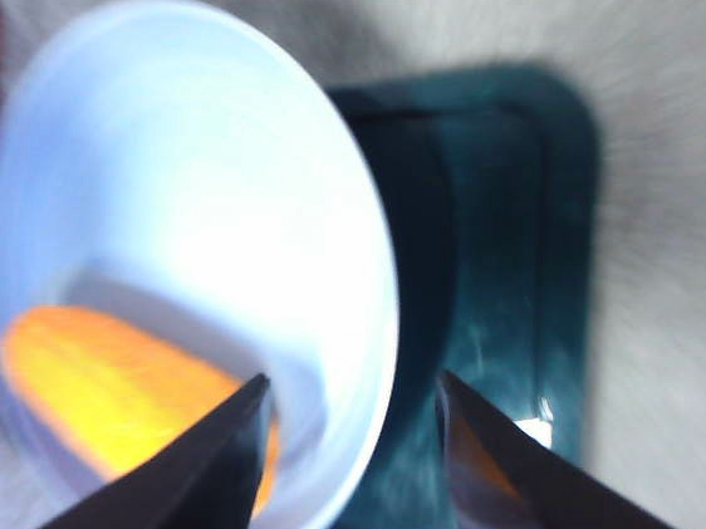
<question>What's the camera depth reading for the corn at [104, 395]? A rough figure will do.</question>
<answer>approx. 19 cm</answer>
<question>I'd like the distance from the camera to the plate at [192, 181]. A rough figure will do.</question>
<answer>approx. 22 cm</answer>
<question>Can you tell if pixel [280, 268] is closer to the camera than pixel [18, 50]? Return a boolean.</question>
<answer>true</answer>
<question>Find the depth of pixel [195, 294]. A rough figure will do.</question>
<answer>approx. 23 cm</answer>
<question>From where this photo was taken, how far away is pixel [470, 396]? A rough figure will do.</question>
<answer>approx. 11 cm</answer>
